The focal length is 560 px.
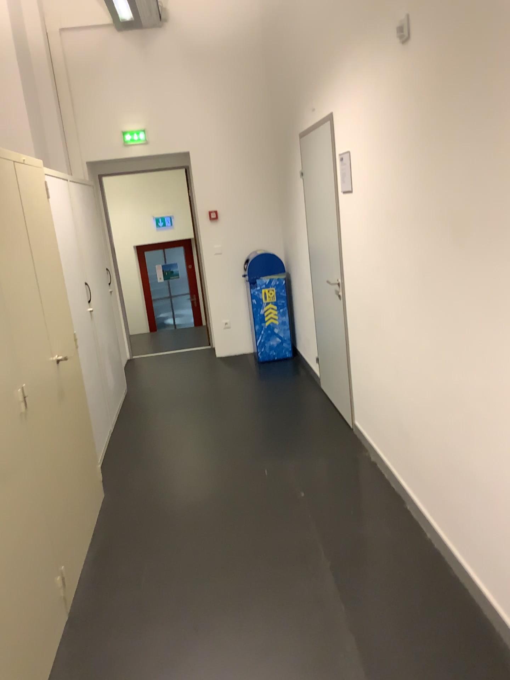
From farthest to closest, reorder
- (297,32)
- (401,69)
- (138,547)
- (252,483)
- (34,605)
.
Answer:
1. (297,32)
2. (252,483)
3. (138,547)
4. (401,69)
5. (34,605)

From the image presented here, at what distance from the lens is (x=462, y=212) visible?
186 cm

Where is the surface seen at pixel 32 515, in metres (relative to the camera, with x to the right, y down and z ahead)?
(-0.83, 0.68, 2.10)

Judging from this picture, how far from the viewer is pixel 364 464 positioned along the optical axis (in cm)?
337

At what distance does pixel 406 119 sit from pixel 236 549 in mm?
2032

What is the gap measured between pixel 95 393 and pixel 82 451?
3.21 feet

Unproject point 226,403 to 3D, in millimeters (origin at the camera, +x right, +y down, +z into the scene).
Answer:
(-231, 586, 4641)

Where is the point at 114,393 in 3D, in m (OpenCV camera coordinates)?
(-1.14, 0.50, 4.62)

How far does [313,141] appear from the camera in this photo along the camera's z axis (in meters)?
3.87

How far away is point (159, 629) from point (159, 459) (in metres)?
1.55

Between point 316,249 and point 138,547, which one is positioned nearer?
point 138,547

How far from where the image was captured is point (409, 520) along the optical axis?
8.98 ft

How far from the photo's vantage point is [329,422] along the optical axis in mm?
4086

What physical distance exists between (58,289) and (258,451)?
166cm

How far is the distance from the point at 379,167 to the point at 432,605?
1.87 meters

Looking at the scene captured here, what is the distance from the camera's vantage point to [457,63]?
1761mm

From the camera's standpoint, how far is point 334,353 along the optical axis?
3932 millimetres

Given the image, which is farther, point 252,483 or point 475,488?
point 252,483

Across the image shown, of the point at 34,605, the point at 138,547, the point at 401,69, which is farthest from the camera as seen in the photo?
the point at 138,547

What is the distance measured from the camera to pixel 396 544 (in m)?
2.58

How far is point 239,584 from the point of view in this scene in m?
2.41

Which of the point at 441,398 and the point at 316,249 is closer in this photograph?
the point at 441,398

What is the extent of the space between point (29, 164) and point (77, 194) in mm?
1876
